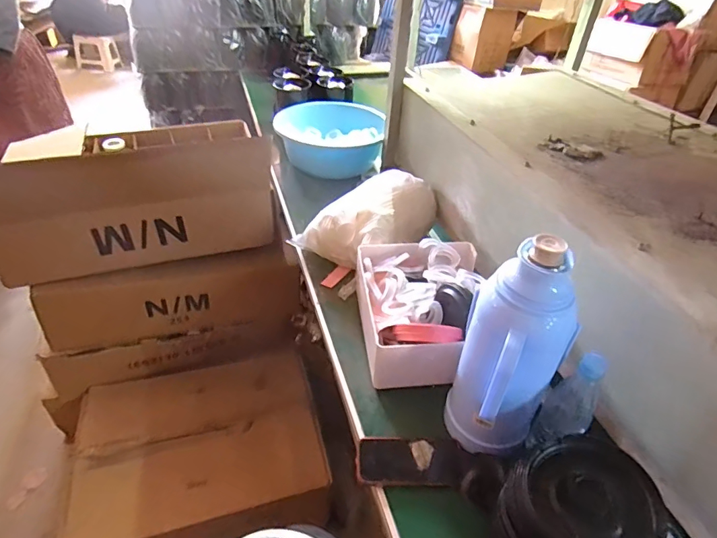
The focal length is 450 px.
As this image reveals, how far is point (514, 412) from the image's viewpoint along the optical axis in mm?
647

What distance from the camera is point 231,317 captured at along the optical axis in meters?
1.359

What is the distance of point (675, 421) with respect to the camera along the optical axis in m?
0.594

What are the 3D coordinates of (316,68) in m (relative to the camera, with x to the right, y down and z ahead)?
(-0.168, -0.809, 1.789)

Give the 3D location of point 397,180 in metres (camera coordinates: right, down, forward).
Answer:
(0.098, -0.222, 1.116)

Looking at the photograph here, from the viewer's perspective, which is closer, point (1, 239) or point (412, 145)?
point (1, 239)

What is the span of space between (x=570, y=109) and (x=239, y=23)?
1804 mm

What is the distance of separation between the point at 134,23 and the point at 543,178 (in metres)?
2.213

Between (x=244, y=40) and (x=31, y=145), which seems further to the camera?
(x=244, y=40)

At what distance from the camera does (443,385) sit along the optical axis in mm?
828

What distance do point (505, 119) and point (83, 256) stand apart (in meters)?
1.066

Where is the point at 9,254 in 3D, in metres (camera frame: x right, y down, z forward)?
(-0.787, -0.032, 1.009)

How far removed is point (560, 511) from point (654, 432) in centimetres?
22.8

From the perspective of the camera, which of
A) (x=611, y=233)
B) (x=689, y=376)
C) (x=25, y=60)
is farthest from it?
(x=25, y=60)

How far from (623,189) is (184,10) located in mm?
2210

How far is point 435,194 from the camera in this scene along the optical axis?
1.148 metres

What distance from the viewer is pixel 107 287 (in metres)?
1.159

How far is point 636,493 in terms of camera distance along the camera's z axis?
1.634 ft

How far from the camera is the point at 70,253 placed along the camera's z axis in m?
1.063

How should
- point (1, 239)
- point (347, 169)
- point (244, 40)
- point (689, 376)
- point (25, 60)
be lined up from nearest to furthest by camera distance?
point (689, 376) < point (1, 239) < point (347, 169) < point (25, 60) < point (244, 40)

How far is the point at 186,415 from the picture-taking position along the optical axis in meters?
1.328

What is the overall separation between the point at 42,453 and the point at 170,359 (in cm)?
50.8

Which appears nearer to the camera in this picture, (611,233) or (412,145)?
(611,233)
